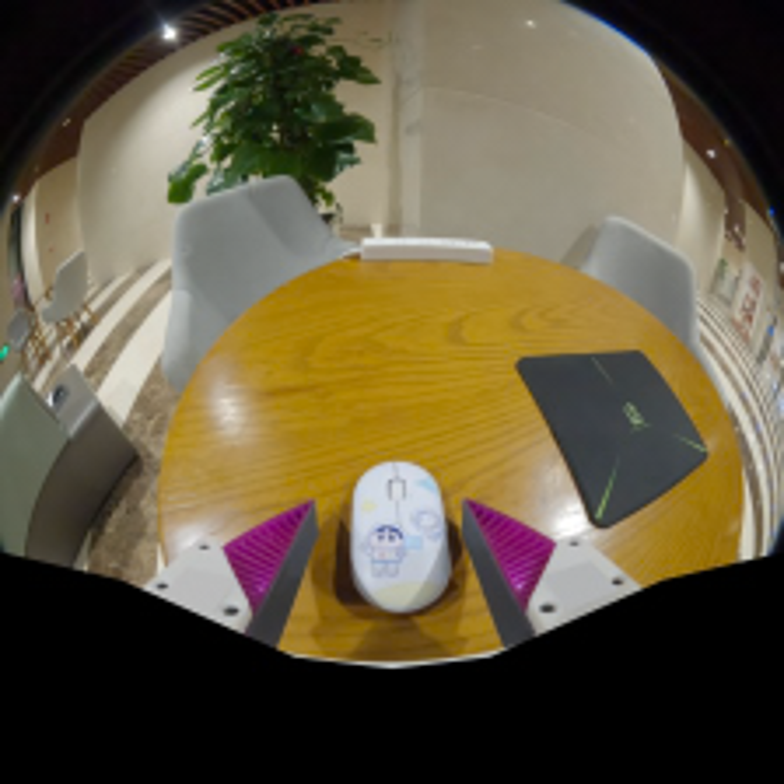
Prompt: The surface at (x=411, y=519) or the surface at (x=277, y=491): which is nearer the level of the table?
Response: The surface at (x=277, y=491) is lower.

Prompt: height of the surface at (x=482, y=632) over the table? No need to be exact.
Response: It's 0cm up.

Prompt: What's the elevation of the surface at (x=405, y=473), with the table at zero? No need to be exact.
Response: Its height is 2cm.

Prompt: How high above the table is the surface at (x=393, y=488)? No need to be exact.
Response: Its height is 2cm.

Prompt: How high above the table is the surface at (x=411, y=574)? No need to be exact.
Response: It's 3cm up.

